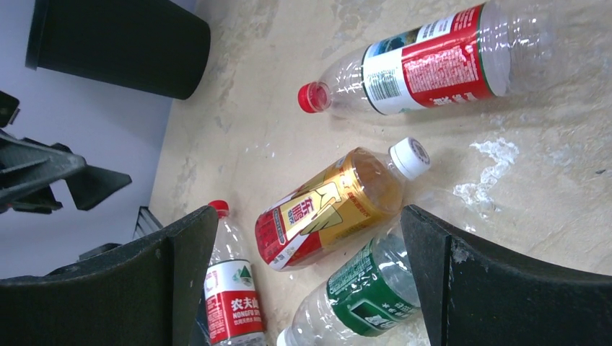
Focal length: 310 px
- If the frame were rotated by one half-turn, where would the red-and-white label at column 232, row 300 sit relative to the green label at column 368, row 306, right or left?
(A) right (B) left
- (A) right
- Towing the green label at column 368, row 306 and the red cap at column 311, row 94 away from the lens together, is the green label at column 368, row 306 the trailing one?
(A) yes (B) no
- (A) yes
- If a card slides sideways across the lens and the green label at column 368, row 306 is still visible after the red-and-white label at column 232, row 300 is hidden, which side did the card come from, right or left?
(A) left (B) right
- (A) left
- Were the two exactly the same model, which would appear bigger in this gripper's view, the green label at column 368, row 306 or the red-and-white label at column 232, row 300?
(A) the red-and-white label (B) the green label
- (B) the green label
